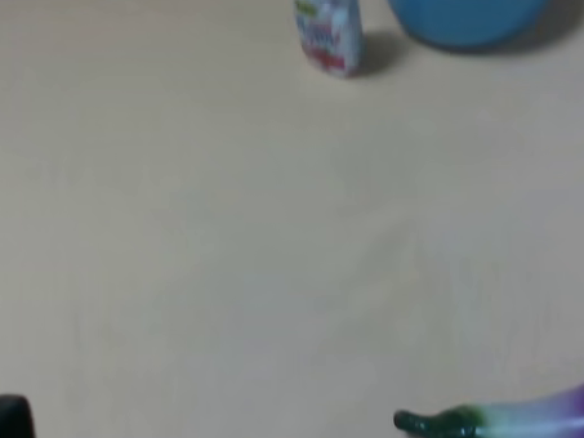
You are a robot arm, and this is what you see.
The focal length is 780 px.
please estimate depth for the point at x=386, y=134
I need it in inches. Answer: 19.7
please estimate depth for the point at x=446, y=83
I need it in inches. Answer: 20.6
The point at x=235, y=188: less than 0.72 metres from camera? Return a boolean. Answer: true
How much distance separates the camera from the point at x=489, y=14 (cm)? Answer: 49.4
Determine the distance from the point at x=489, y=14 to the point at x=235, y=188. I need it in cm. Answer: 19.3
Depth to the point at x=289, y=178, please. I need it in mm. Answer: 489
